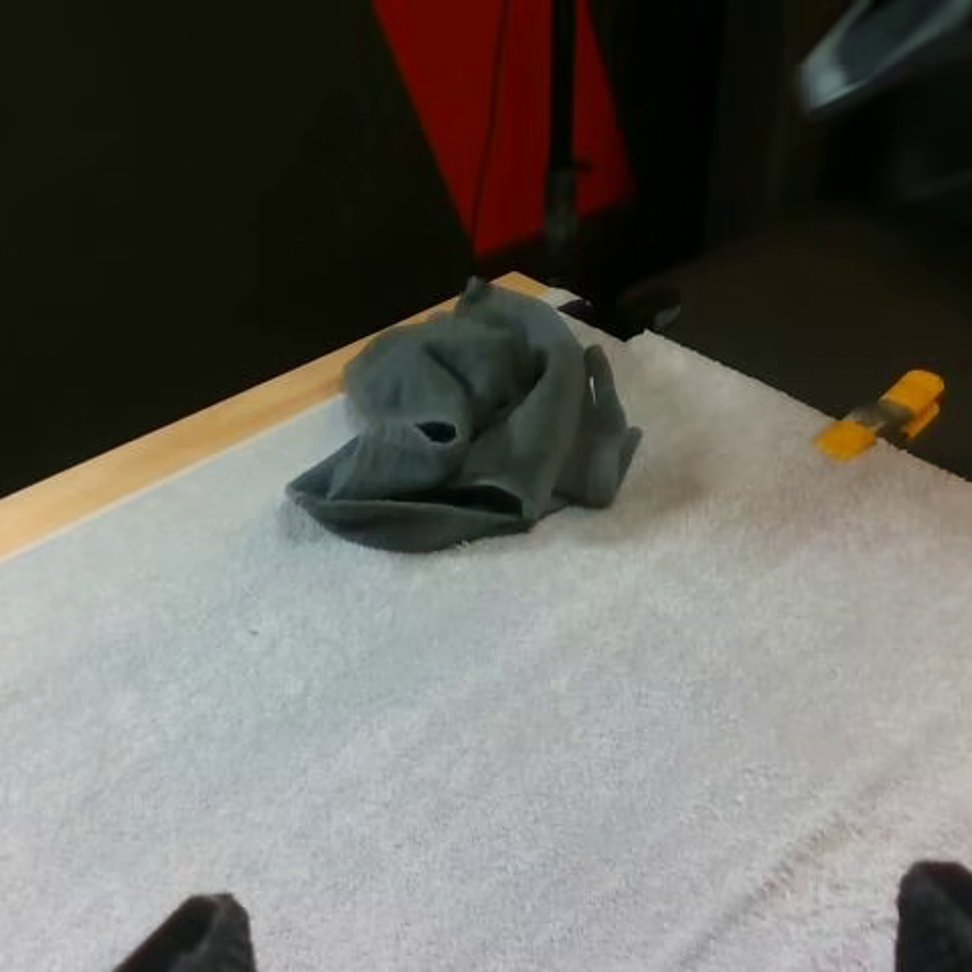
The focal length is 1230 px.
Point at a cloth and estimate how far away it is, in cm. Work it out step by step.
Location: (493, 424)
Opposite edges: (347, 372), (611, 502)
Size in pixels = √((611 − 347)² + (502 − 372)²) = 294 px
Physical size ≈ 16.9 cm
Distance from the camera = focal length × physical size ÷ size in pixels = 1230 × 16.9 ÷ 294 = 70.7 cm
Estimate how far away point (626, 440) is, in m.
0.673
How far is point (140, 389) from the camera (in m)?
1.001
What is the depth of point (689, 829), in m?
0.500
